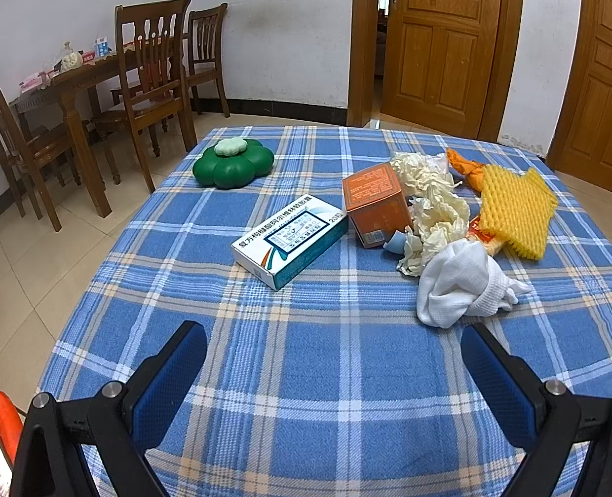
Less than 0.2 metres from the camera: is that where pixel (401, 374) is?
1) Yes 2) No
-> 1
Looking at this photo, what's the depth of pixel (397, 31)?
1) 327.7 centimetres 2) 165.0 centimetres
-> 2
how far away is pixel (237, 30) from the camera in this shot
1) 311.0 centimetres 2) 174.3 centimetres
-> 2
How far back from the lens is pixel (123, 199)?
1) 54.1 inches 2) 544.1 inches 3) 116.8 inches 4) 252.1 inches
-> 1
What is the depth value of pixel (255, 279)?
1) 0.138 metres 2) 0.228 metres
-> 2
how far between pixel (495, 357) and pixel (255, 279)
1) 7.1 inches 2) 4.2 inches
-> 1
